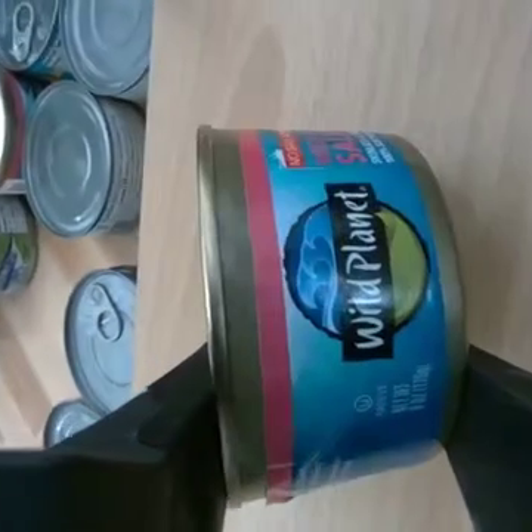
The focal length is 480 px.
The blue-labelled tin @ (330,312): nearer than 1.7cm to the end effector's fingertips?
No
